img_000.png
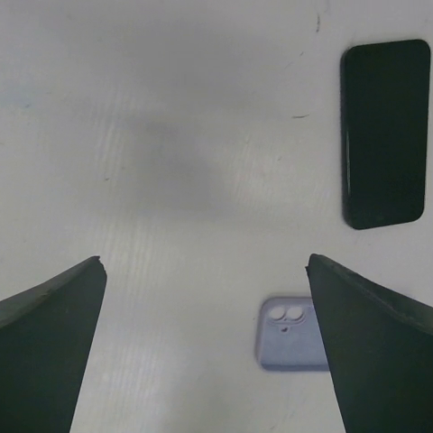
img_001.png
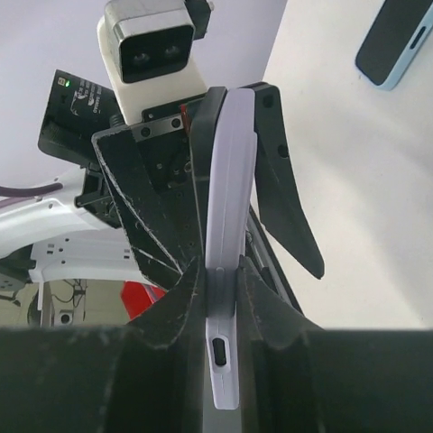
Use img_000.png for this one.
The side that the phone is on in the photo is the right.
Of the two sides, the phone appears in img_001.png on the right.
